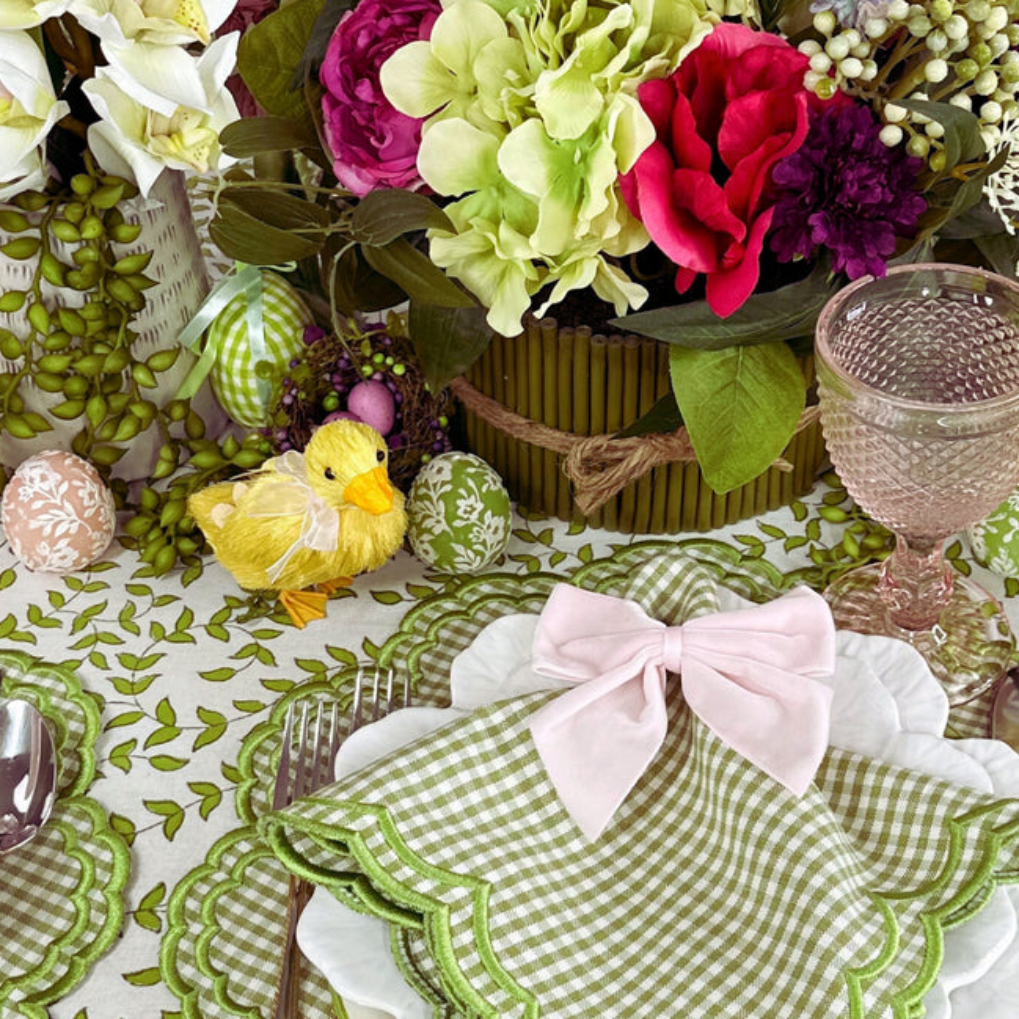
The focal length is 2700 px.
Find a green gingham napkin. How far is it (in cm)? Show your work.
Pixel: (663, 933)
Edge pixels: (284, 859), (941, 961)
Apparent size = sqrt((941 - 284)**2 + (961 - 859)**2) = 665 px
True size ~ 23.1 cm
Depth = focal length * true size / apparent size = 2700 * 23.1 / 665 = 93.8 cm
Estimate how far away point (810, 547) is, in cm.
123.6
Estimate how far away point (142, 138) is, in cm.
112.8
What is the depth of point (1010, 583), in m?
1.222
